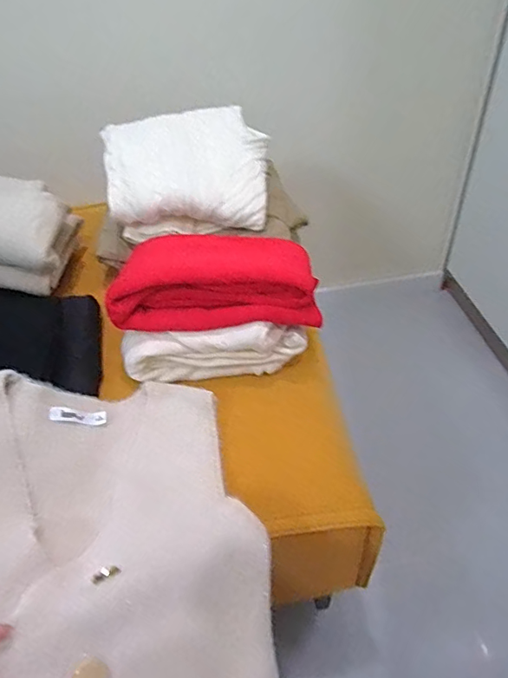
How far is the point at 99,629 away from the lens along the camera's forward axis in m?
0.390

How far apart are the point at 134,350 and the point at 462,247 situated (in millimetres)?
878

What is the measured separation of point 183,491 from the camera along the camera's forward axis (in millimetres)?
522

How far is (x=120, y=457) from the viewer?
55.6cm

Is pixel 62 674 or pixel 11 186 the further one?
pixel 11 186

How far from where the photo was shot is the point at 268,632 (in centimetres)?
43.3

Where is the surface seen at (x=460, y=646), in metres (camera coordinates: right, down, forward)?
(0.357, 0.531, 0.866)

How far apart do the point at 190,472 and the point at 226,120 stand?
513 millimetres

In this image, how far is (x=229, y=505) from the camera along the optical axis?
0.498m

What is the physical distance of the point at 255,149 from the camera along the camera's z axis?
726 mm

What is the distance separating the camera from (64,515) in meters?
0.514

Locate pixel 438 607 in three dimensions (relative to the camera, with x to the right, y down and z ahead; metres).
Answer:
(0.342, 0.498, 0.930)

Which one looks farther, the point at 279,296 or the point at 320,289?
the point at 320,289

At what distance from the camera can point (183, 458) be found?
21.75 inches

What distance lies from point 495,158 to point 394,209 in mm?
234

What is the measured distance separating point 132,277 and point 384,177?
0.794 meters

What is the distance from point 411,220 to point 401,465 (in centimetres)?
56.9

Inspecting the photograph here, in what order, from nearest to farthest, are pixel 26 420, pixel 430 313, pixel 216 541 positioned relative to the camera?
pixel 216 541
pixel 26 420
pixel 430 313

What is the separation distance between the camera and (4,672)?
1.163 feet

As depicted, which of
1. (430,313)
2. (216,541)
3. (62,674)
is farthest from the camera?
(430,313)

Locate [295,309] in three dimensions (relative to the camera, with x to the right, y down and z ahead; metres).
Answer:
(0.049, -0.034, 0.592)

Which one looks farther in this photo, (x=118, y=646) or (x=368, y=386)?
(x=368, y=386)

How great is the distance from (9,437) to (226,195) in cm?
41.5
